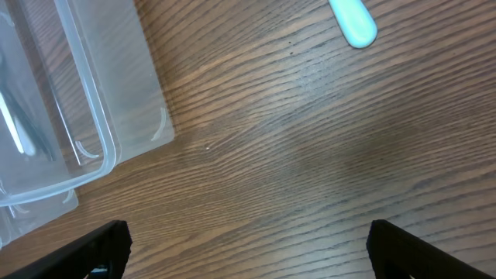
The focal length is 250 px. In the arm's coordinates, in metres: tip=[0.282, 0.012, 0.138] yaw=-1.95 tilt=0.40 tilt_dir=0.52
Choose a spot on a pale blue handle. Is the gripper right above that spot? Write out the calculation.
Pale blue handle: pixel (353, 19)
Going straight down, the gripper lands at: (296, 149)
Offset right in the picture ~ 0.040 m
Offset up in the picture ~ 0.107 m
Picture right, in the arm's axes = (cos(yaw), sin(yaw)) = (cos(-1.95), sin(-1.95)) = (-0.370, -0.929)
Picture up, in the arm's axes = (-sin(yaw), cos(yaw)) = (0.929, -0.370)
Move = offset right * picture right + offset up * picture up = 0.040 * (-0.370, -0.929) + 0.107 * (0.929, -0.370) = (0.085, -0.077) m
Goal = tip + move = (0.282, 0.012) + (0.085, -0.077) = (0.367, -0.065) m
Distance to move = sqrt(0.085**2 + (-0.077)**2) = 0.115 m
Lined up (within 0.02 m)? 0.115 >= 0.02, so no
